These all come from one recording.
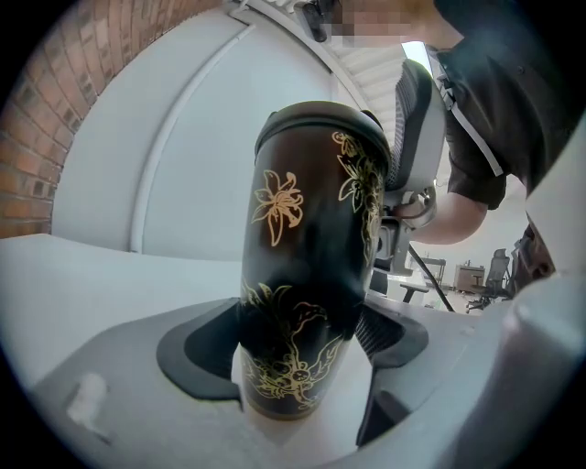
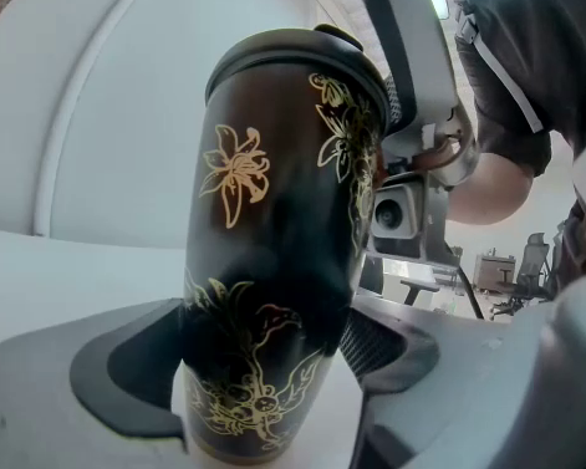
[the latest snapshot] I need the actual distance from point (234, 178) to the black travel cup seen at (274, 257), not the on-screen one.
Around 3.4cm, point to point.

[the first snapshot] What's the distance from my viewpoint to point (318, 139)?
6.9cm from the camera.

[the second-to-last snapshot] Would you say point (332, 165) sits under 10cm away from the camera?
Yes.

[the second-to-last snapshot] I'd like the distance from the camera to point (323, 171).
Around 7.0cm.

